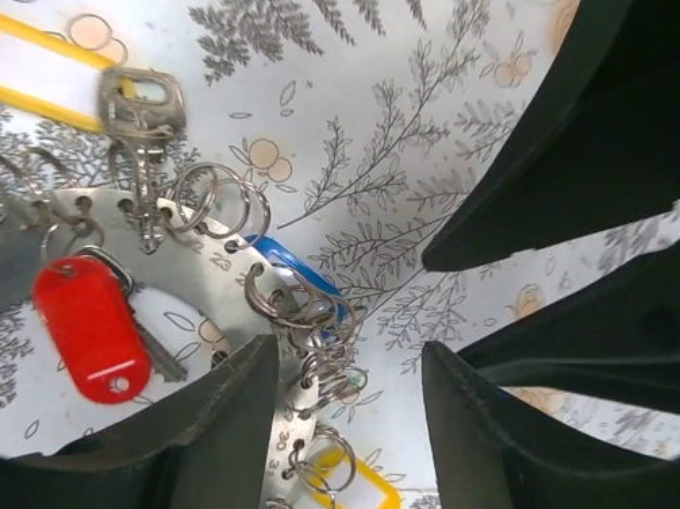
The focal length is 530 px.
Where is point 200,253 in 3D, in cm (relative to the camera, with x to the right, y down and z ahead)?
(-4.5, 0.0, 17.4)

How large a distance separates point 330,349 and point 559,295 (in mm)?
114

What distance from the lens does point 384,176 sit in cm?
19.8

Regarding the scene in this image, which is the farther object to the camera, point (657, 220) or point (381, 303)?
point (657, 220)

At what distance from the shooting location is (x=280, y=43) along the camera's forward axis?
7.03 inches

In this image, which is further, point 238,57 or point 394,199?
point 394,199

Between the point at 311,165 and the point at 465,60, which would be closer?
the point at 311,165

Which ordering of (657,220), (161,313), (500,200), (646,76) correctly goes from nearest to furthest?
1. (646,76)
2. (500,200)
3. (161,313)
4. (657,220)

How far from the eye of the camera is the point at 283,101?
181mm

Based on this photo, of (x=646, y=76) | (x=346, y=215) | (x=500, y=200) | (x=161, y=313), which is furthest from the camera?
(x=346, y=215)

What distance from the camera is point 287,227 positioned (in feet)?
0.61

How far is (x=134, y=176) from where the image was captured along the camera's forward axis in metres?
0.16

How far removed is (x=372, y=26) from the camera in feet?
0.63

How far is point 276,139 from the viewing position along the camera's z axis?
181mm

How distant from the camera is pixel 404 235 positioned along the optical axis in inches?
8.03

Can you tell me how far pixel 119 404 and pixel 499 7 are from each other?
0.20 meters

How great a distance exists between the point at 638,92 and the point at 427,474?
0.563 feet

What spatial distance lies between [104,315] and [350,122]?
10.4 cm

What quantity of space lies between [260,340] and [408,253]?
3.30 inches

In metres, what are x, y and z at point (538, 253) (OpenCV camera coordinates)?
(0.088, -0.001, 0.233)

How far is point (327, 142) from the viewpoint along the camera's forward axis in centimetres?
18.8

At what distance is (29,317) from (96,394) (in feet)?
0.10

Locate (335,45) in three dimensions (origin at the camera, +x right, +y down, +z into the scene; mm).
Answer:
(-1, -72, 186)
